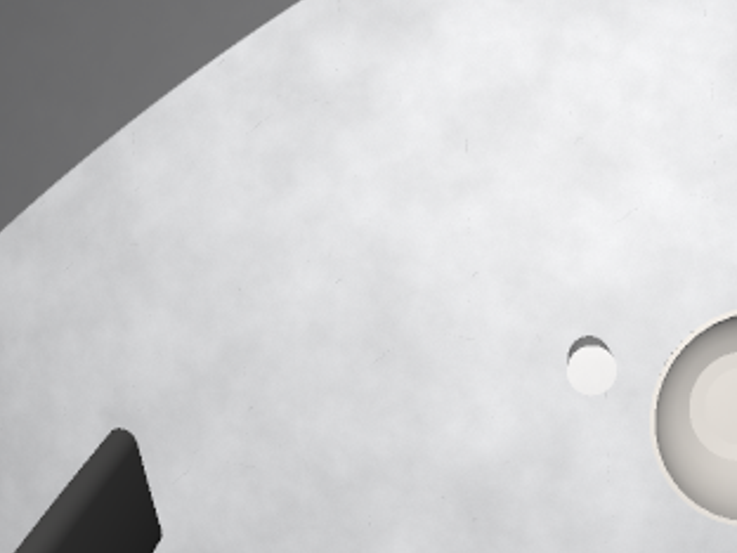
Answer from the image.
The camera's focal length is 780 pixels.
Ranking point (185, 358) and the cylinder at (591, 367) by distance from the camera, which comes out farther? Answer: point (185, 358)
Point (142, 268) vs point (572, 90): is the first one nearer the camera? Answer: no
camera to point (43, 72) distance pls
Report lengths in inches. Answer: 52 in
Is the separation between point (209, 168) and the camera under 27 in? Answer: yes
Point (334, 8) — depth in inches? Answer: 19 in
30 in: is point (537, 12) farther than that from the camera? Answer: no
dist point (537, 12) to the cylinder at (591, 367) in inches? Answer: 9 in
